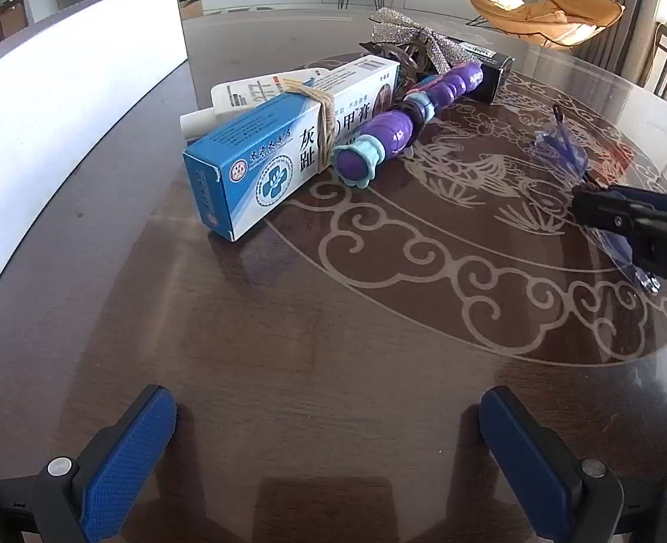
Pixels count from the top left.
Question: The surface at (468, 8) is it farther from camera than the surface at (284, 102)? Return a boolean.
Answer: true

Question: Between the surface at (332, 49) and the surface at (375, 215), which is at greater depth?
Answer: the surface at (332, 49)

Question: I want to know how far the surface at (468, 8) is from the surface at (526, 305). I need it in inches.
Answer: 111.4 inches

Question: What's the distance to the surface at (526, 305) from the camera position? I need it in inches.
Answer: 5.3 inches

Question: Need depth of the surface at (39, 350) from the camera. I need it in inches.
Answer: 4.6 inches

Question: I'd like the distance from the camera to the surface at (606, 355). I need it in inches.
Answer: 4.7 inches

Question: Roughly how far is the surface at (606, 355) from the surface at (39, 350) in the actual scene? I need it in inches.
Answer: 9.7 inches

